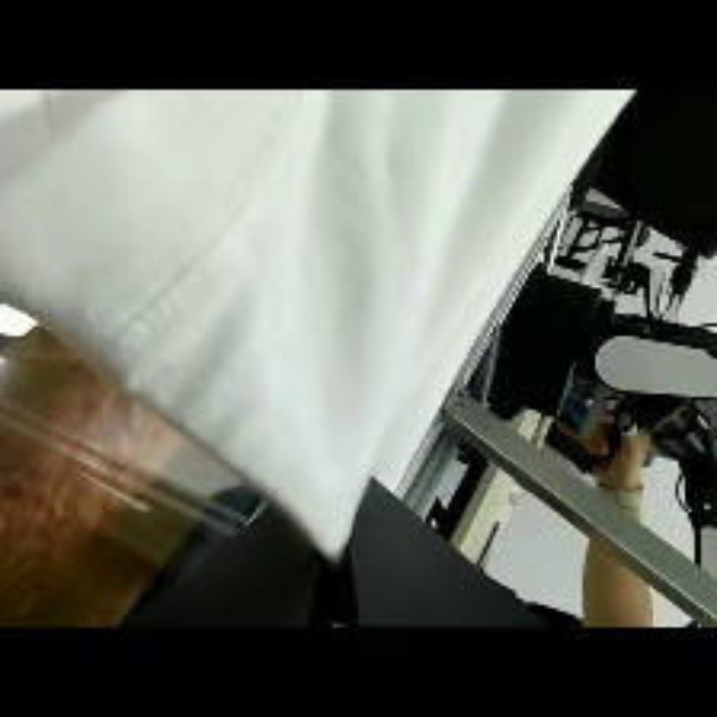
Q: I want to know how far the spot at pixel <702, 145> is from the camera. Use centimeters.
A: I'd say 171.8 centimeters.
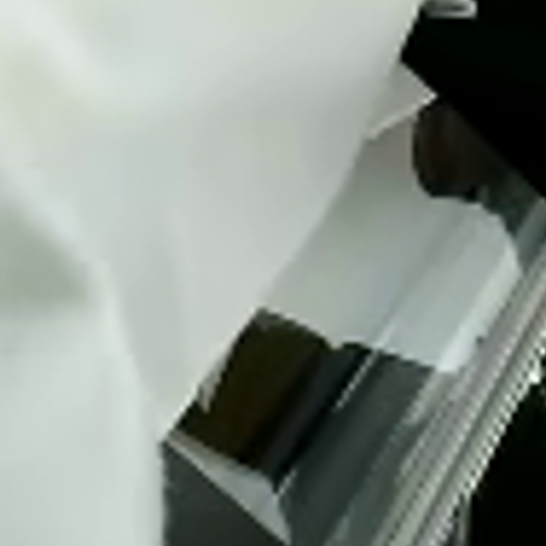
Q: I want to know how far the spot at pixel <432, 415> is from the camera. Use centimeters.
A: I'd say 70.2 centimeters.
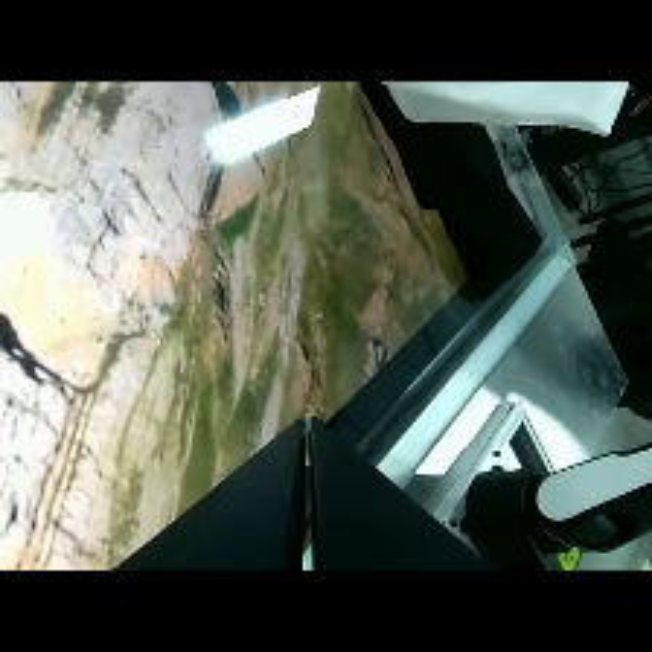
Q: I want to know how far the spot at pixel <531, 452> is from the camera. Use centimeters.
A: I'd say 91.5 centimeters.
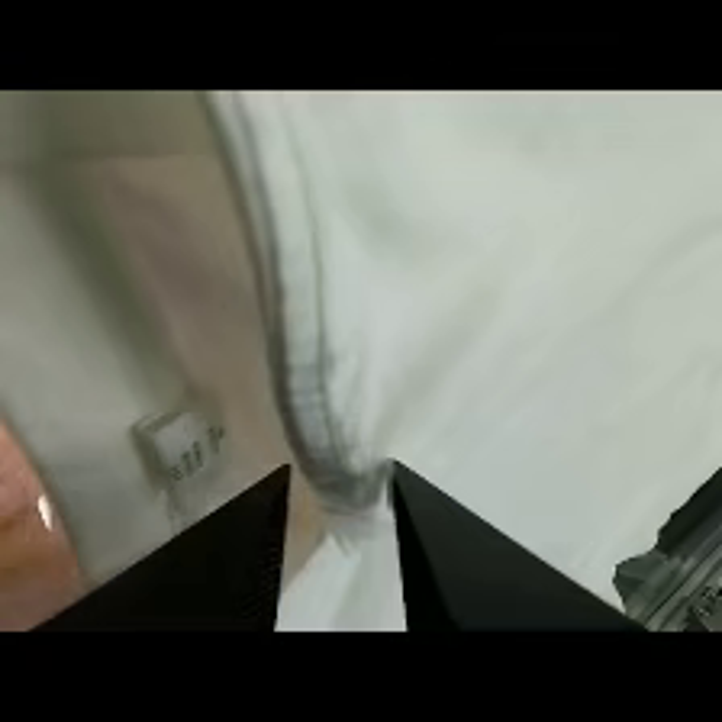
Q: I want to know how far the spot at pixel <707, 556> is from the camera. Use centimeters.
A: I'd say 65.8 centimeters.
